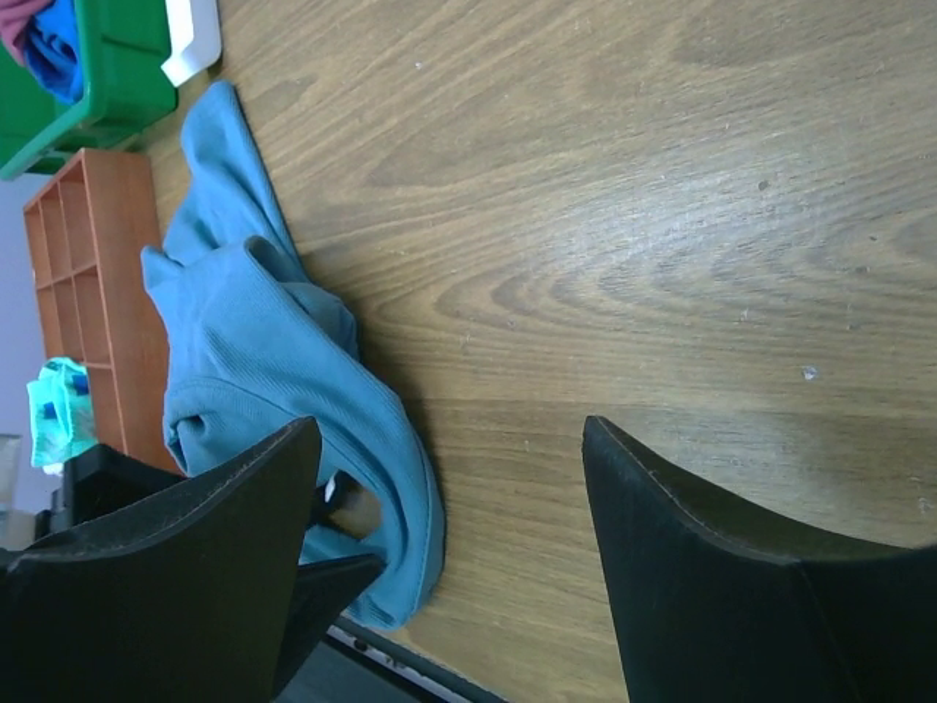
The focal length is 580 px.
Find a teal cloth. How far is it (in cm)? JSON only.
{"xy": [60, 402], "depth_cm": 52.0}
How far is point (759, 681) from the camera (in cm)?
6.3
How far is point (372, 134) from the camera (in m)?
0.281
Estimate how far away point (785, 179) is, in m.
0.162
